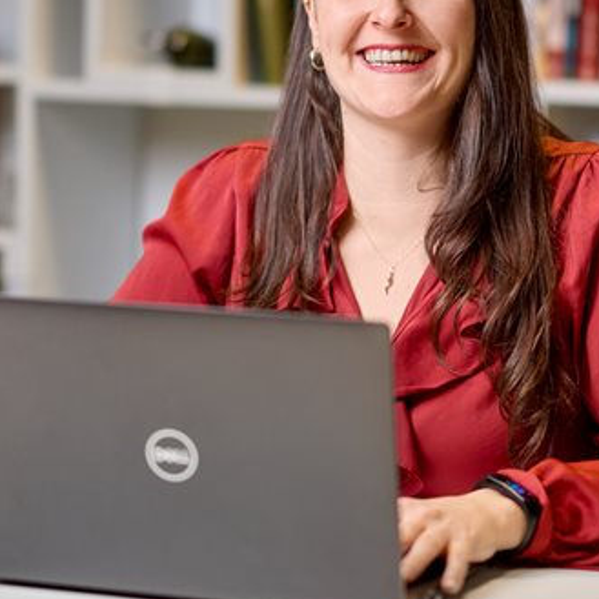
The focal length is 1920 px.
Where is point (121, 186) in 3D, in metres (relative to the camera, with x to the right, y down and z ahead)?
(-0.33, -0.21, 3.52)

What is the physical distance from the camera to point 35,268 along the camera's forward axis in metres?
3.29

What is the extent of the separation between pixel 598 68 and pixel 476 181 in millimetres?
1162

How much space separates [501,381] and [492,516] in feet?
1.07

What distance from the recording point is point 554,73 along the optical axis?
117 inches

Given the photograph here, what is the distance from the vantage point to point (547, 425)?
177 cm

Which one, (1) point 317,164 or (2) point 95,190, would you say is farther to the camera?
(2) point 95,190

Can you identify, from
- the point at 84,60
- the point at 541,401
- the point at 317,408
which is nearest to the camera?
the point at 317,408

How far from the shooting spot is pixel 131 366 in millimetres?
1329

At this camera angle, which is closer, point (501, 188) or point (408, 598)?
point (408, 598)

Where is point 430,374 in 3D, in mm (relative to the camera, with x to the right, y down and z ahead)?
(124, 70, 1816)

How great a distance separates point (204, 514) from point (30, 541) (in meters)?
0.15

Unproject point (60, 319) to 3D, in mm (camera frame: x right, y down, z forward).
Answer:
(-166, 14, 1343)

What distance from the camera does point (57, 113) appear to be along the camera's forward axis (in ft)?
10.9

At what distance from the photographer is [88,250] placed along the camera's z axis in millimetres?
3428

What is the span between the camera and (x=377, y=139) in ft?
6.32

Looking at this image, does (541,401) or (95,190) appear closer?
(541,401)

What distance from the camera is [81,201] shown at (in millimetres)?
3396

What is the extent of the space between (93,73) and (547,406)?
1.60 meters

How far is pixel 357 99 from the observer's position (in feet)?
6.14

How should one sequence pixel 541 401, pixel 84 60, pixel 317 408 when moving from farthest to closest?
pixel 84 60, pixel 541 401, pixel 317 408

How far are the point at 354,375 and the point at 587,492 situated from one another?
1.13 feet

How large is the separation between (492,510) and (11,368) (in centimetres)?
38
